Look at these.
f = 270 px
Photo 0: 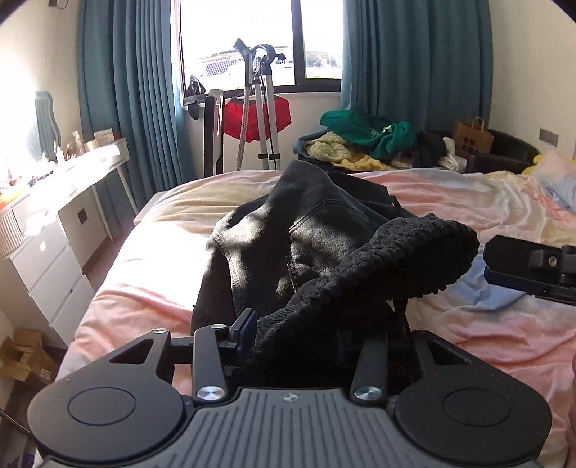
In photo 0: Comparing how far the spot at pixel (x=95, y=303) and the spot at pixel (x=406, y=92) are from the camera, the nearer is the spot at pixel (x=95, y=303).
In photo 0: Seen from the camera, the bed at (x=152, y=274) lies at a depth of 0.40 metres.
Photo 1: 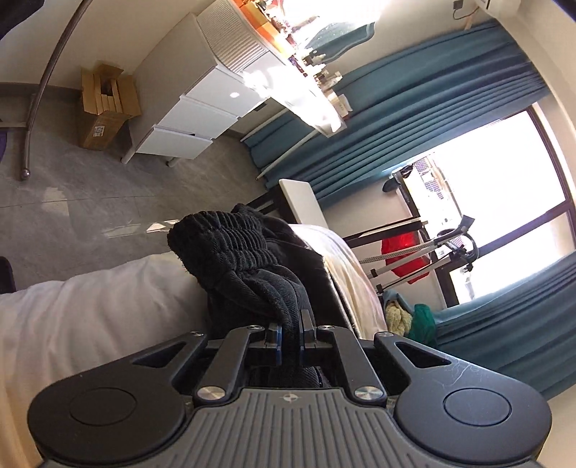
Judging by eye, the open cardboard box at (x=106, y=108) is 0.73 metres from the camera.
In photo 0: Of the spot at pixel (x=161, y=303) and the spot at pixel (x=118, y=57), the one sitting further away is the spot at pixel (x=118, y=57).
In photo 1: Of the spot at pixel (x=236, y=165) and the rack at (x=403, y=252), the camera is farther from the spot at pixel (x=236, y=165).
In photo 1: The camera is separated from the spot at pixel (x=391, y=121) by 1.62 metres.
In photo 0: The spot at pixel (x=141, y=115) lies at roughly 1.44 metres from the camera.
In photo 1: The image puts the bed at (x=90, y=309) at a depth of 0.20 metres.
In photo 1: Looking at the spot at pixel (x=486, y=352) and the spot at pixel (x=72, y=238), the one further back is the spot at pixel (x=486, y=352).
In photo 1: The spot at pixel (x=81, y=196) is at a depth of 0.77 metres.
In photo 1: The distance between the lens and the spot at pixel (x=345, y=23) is 1.01 metres.
